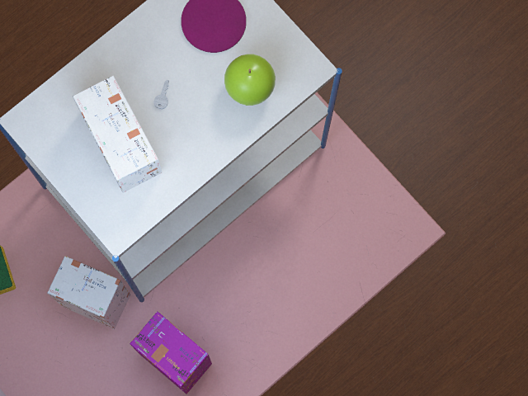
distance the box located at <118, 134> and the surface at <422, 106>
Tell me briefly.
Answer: Estimated: 1.50 m.
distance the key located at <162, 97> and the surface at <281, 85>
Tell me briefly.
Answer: Estimated: 0.16 m.
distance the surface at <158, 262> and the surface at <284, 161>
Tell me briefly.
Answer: Estimated: 0.26 m.
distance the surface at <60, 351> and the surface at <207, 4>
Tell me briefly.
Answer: Estimated: 0.64 m.
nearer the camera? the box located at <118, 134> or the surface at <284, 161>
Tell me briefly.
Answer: I'd say the box located at <118, 134>.
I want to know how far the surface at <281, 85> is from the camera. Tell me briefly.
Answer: 1.68 m or so.
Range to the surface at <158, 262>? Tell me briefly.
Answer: Roughly 2.01 m from the viewpoint.
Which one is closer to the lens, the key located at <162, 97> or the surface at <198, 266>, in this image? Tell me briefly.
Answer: The key located at <162, 97>, I think.
